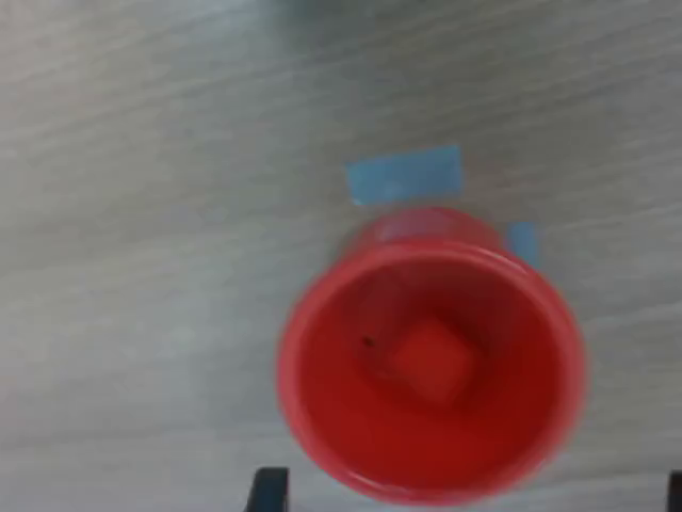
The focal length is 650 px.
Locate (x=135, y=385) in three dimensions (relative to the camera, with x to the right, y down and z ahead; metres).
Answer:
(-0.094, 0.059, 0.302)

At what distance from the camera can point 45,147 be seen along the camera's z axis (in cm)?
26.7

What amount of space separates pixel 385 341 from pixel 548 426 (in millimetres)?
82

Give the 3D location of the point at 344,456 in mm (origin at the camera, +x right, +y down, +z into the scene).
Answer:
(2, 66, 218)

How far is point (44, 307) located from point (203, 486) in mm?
113

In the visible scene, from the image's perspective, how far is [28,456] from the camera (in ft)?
1.059

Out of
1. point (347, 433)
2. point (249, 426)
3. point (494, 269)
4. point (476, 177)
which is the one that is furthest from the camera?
point (249, 426)

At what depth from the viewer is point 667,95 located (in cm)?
23.6

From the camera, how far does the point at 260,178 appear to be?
0.262 meters

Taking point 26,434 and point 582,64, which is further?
point 26,434

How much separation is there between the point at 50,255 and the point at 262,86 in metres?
0.120

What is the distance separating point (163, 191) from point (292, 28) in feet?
0.275

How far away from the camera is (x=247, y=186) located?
0.264 metres

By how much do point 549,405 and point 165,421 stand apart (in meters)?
0.182

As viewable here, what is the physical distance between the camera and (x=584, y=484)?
11.60 inches

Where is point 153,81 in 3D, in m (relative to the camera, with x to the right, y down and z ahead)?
(-0.072, -0.068, 0.254)

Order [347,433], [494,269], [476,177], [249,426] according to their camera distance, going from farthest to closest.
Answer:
[249,426]
[476,177]
[347,433]
[494,269]

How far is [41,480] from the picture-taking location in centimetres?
32.7

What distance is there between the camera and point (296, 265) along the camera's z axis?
0.273 m

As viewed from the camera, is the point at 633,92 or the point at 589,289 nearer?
the point at 633,92

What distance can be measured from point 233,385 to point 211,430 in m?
0.027

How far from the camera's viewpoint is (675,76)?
23.4 cm

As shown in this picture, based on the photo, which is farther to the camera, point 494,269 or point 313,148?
point 313,148
